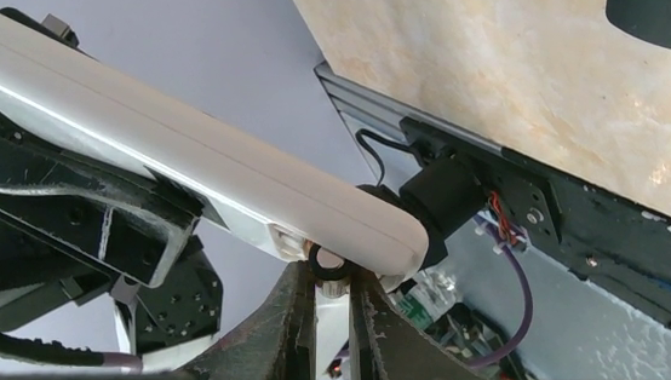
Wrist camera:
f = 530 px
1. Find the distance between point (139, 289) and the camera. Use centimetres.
30.2cm
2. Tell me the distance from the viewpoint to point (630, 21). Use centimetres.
21.2cm
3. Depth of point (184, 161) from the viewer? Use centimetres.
11.6cm
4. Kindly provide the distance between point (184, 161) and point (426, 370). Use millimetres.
71mm
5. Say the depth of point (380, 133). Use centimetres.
64.6cm
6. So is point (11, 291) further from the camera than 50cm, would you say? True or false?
false
